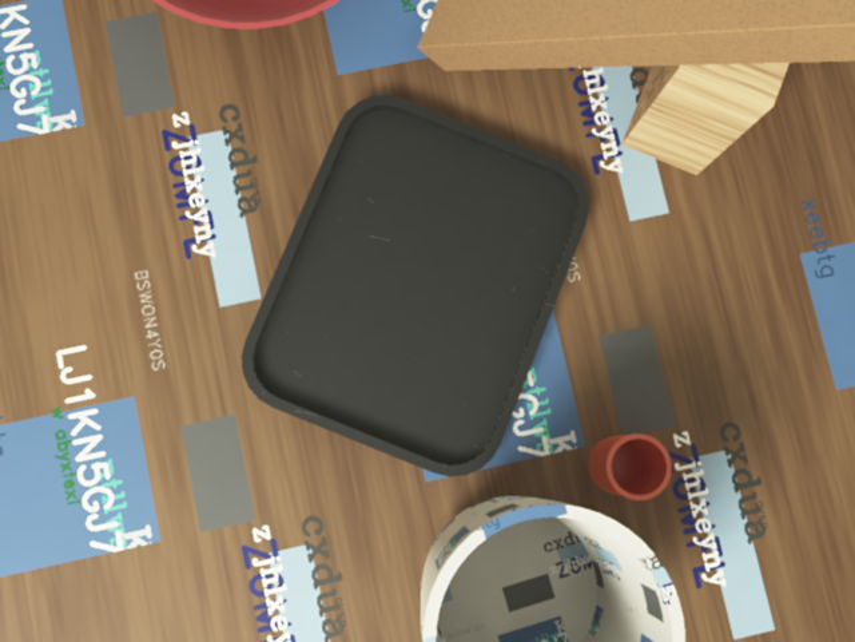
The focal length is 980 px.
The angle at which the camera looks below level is 82 deg.
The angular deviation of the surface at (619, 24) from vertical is 44 deg.
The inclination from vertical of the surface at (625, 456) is 90 deg.
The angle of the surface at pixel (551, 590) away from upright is 90 deg.
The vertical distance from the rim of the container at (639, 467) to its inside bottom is 1.7 in.
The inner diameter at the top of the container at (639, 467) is 1.0 in.
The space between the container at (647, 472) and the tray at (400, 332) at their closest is 1.8 in.
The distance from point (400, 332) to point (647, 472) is 5.6 in.
